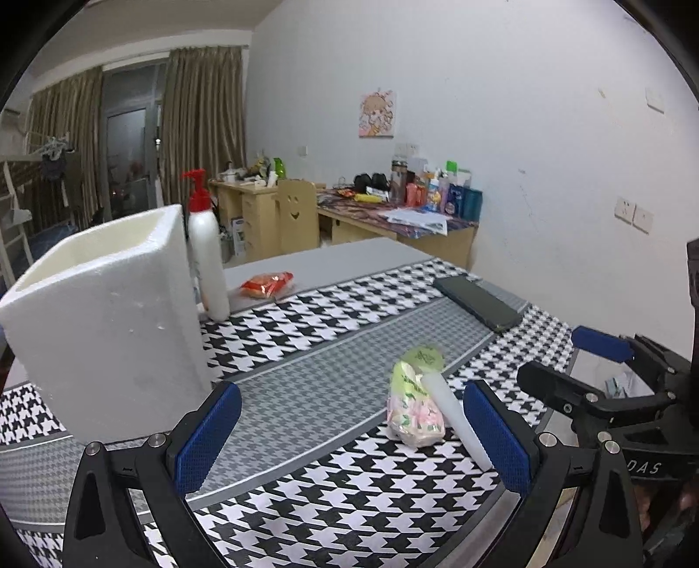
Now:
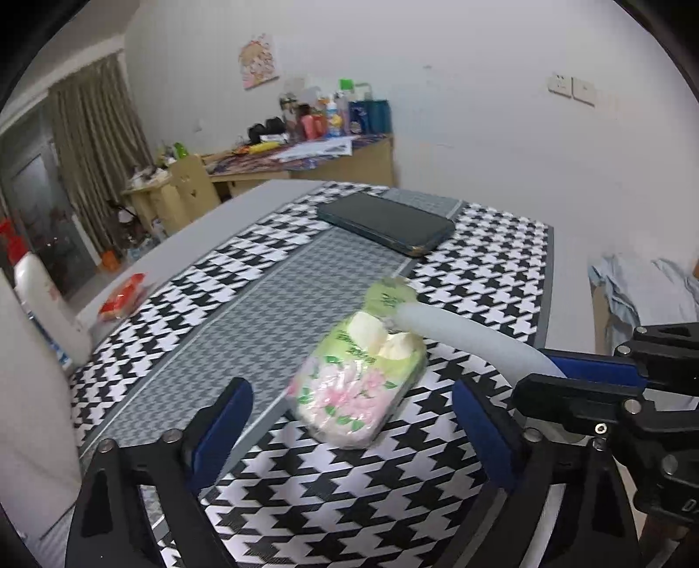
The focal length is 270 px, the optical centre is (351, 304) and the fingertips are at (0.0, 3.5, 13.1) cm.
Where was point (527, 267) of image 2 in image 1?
[556, 362]
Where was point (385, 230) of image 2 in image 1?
[481, 310]
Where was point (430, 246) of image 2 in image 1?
[505, 328]
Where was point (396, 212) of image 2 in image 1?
[487, 299]
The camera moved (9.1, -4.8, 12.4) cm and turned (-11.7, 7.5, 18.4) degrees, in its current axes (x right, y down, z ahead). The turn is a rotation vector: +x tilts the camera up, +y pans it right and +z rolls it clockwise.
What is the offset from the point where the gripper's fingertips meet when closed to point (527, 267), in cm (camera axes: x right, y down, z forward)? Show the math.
Match in image 1: (556, 362)
Lens distortion: too large to triangulate
Depth by eye ≈ 20.6 cm
Right of the camera ≈ 16.1 cm
Down from the camera ≈ -3.4 cm
Offset = (right, down, depth) - fingertips = (16.1, -3.4, 20.6) - (0.0, 3.5, 13.1) = (16.1, -6.9, 7.5) cm
Is that point where the fingertips would close? no
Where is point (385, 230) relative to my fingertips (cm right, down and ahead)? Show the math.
Match in image 1: (481, 310)
Lens distortion: too large to triangulate
Depth by eye ≈ 25.0 cm
Right of the camera ≈ 3.3 cm
Down from the camera ≈ -7.1 cm
Offset = (right, down, depth) - fingertips = (3.3, -7.1, 25.0) - (0.0, 3.5, 13.1) = (3.3, -10.6, 11.9) cm
Is that point where the fingertips would close? no
